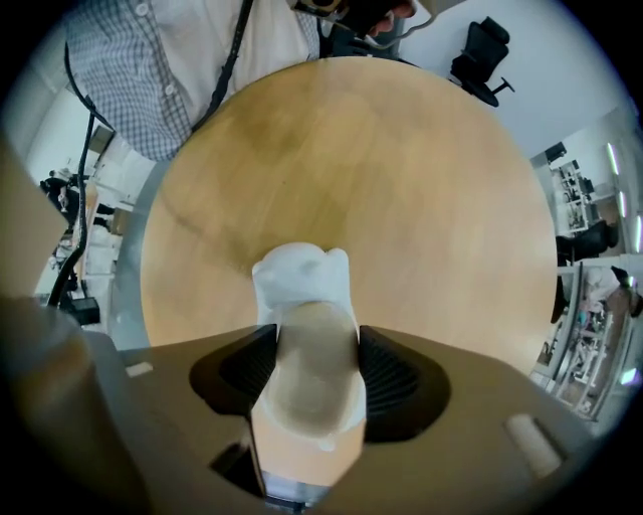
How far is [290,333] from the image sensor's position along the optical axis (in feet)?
0.304

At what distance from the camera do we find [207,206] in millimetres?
121

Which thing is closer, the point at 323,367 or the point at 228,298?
the point at 323,367

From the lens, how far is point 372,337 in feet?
0.242

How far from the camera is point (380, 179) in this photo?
0.478 feet

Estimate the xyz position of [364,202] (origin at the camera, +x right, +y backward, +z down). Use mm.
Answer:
(42, -144, -52)

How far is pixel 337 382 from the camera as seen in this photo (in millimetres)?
82

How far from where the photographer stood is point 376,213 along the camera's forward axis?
0.146m

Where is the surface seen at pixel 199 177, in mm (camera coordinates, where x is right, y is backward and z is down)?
(-123, -118, -77)

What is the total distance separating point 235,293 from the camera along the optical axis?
0.128m

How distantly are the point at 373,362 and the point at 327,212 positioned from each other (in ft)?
0.399

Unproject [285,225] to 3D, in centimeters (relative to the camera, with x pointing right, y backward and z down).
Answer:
(-3.3, -13.3, -2.6)

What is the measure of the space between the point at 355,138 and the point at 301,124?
0.194 feet

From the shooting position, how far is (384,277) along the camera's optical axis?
0.150m

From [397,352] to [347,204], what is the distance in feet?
0.411

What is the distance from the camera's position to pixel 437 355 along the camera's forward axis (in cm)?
4.5

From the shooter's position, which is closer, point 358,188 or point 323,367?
point 323,367

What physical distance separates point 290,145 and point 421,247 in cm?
17.9

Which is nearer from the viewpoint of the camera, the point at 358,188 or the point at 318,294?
the point at 318,294

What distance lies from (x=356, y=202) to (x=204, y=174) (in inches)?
6.11

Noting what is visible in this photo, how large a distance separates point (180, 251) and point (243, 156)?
113mm
